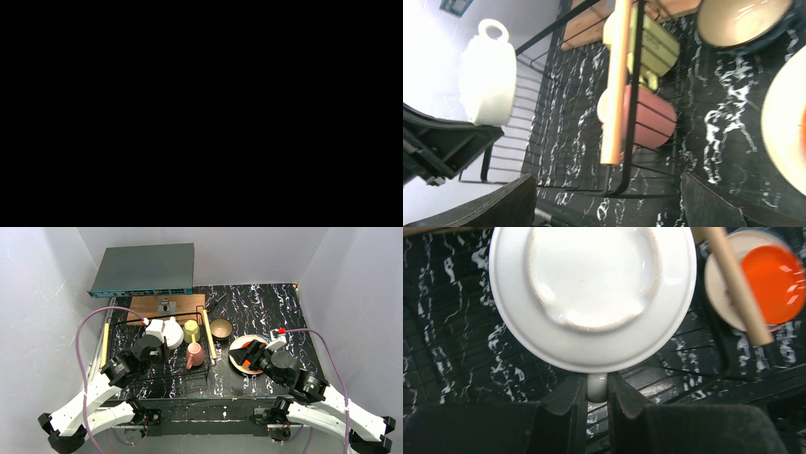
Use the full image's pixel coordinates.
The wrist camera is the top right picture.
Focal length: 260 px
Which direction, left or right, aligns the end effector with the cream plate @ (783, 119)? Right
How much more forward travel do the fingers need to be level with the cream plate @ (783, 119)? Roughly 12.7 cm
